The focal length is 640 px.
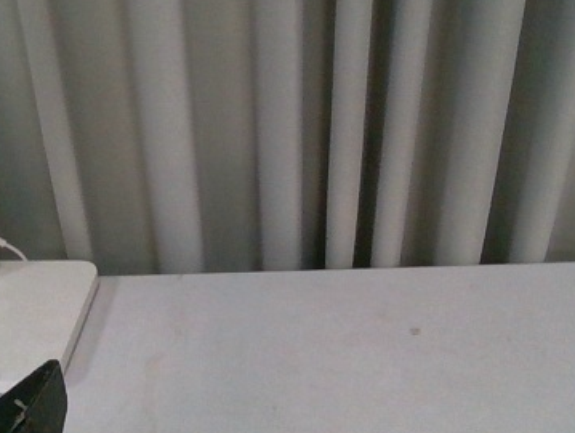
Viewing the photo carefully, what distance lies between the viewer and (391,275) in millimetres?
620

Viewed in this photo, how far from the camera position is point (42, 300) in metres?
0.54

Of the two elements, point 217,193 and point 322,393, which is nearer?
point 322,393

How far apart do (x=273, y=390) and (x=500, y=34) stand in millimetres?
335

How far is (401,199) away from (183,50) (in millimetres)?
235

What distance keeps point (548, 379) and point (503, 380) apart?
3.4cm

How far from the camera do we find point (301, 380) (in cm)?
48.3

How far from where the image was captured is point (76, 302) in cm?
53.6

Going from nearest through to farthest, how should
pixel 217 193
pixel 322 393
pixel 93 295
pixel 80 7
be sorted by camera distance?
1. pixel 322 393
2. pixel 80 7
3. pixel 93 295
4. pixel 217 193

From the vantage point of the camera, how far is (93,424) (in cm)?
44.0

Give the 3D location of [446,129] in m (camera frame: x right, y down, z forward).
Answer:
(0.144, -0.079, 0.588)

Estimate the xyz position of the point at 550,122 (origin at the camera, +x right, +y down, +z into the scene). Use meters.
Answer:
(0.234, -0.084, 0.580)

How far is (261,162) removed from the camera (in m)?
0.60

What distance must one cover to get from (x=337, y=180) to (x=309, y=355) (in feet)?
0.55

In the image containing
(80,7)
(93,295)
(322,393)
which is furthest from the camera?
(93,295)

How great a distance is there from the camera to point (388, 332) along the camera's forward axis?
53.9 centimetres

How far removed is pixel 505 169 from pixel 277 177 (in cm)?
22.2

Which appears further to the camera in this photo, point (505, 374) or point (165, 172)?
point (165, 172)

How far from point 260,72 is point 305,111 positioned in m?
0.05

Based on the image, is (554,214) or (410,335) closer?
(410,335)

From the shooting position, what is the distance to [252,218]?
2.143 feet

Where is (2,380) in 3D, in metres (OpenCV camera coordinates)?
(-0.205, 0.118, 0.447)

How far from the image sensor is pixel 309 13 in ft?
1.75
